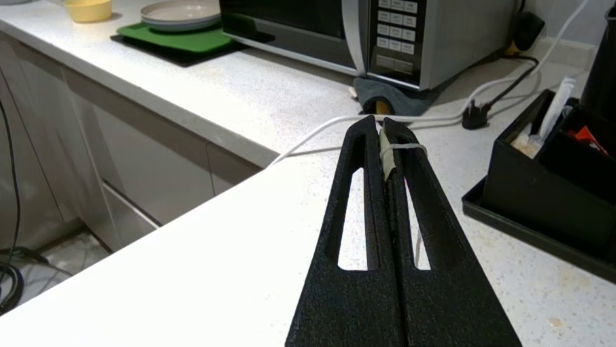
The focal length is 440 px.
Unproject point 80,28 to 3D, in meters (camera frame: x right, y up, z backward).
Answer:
(-0.558, 0.358, -1.113)

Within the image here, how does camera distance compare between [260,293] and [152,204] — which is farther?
[152,204]

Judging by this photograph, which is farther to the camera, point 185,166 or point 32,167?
point 32,167

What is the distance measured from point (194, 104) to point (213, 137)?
0.072 meters

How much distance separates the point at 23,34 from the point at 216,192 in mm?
739

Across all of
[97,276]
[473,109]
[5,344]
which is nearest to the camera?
[5,344]

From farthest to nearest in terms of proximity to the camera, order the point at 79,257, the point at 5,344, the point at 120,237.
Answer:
1. the point at 79,257
2. the point at 120,237
3. the point at 5,344

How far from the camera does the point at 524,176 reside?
15.52 inches

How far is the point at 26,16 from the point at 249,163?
960 millimetres

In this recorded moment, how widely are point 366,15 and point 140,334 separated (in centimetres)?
50.6

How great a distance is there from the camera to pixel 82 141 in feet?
4.089

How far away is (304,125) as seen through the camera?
25.27 inches

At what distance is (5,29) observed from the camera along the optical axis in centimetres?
120.9

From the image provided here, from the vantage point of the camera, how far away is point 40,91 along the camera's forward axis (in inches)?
51.11

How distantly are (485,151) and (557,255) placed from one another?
19.3 centimetres

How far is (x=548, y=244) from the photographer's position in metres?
0.397

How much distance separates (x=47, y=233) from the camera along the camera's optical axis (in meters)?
1.607

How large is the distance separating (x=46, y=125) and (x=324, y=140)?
116.2 cm

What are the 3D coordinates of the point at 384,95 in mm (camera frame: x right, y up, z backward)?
(110, 110, -618)

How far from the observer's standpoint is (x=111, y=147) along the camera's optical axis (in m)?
1.106

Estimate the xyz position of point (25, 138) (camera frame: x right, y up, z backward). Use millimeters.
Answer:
(-873, 110, -1431)

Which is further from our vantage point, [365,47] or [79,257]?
[79,257]

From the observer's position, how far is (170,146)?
85.4 cm
